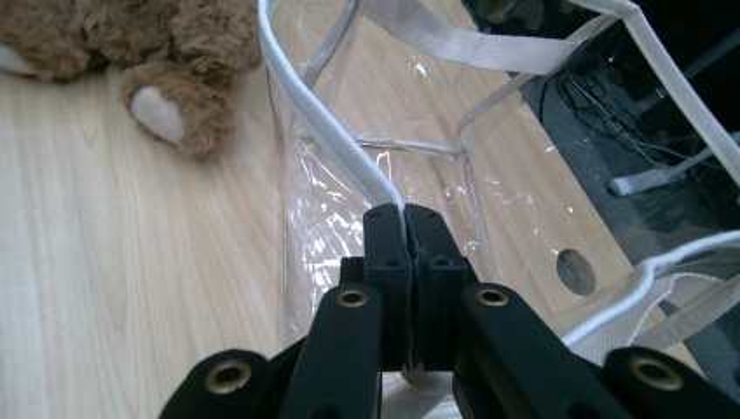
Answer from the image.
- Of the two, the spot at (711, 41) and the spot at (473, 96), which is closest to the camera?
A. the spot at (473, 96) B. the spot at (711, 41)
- A
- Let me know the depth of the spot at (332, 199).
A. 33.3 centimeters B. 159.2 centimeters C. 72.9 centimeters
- A
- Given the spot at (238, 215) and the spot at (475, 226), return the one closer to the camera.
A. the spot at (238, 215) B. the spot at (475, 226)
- A
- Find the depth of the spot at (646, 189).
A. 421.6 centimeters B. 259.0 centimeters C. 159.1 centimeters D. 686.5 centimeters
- C
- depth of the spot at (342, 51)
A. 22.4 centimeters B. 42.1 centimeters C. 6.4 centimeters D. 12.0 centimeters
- B
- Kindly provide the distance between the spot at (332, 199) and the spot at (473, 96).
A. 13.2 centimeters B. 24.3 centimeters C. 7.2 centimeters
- B
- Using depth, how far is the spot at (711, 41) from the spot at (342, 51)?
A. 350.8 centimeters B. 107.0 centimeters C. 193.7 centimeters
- C
